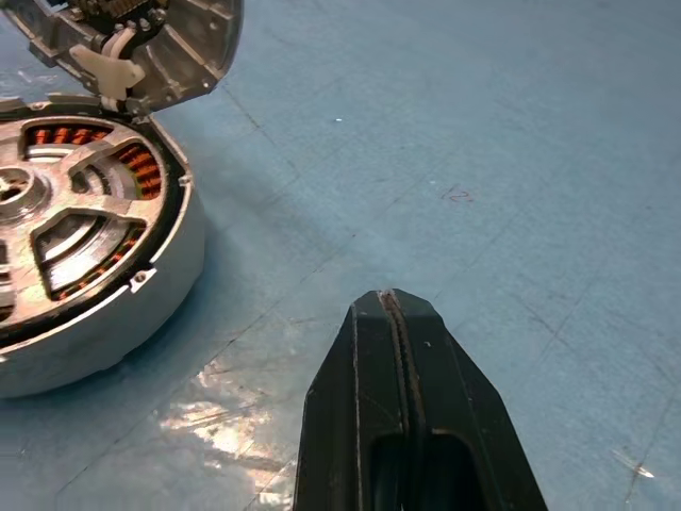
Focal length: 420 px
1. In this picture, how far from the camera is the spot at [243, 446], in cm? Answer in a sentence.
The depth of the spot at [243, 446] is 11.5 centimeters.
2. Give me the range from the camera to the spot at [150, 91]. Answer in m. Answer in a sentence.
The distance from the camera to the spot at [150, 91] is 0.131 meters.
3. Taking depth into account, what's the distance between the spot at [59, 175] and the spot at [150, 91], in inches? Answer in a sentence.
Taking depth into account, the spot at [59, 175] and the spot at [150, 91] are 1.5 inches apart.
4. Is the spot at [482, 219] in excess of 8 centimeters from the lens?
Yep.
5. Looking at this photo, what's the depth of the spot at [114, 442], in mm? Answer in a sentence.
The range from the camera to the spot at [114, 442] is 113 millimeters.
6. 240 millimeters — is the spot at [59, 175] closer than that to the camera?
Yep.
